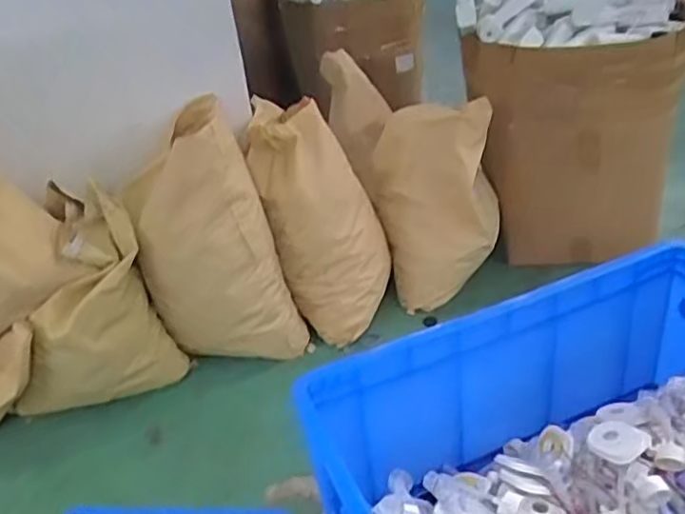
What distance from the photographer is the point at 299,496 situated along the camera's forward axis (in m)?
1.369

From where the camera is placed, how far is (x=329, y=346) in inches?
71.24

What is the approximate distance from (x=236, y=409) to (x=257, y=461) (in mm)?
139

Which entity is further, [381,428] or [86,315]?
[86,315]

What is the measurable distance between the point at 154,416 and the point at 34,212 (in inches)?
22.88

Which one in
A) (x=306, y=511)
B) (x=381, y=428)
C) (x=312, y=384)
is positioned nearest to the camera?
(x=312, y=384)

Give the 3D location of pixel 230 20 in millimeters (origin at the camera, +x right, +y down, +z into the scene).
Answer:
(-303, -641, 1809)

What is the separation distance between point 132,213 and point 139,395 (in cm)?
47.2

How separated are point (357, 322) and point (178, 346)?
482 mm

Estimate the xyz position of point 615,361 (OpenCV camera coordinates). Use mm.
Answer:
(341, 130, 835)

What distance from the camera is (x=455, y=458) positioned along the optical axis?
842 mm

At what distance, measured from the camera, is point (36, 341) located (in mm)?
1604

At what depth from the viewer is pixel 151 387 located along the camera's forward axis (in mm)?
1710

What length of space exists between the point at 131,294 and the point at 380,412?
1.007 meters

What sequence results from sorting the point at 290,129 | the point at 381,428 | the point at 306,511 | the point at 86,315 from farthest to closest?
the point at 290,129 → the point at 86,315 → the point at 306,511 → the point at 381,428

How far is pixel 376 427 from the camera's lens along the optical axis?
0.773m

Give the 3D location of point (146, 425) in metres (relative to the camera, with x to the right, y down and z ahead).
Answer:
(-0.497, 0.425, 1.688)

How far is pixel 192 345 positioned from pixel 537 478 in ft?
4.103

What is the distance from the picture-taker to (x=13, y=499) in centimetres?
162.0

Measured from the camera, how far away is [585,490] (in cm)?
66.0

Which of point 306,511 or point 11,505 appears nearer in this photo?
point 306,511

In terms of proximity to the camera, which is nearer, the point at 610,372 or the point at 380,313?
the point at 610,372

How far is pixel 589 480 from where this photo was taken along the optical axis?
2.160ft
